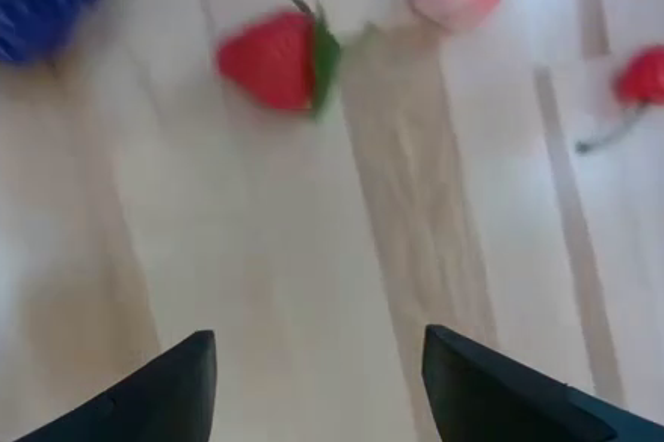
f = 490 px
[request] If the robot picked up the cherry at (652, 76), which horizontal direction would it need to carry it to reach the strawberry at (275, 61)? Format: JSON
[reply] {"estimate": "left"}
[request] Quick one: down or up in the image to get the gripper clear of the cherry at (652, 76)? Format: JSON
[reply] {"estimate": "down"}
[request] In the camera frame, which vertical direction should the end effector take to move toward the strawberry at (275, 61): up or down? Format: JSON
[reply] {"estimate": "up"}
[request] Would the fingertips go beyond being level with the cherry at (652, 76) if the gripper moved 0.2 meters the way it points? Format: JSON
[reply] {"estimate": true}
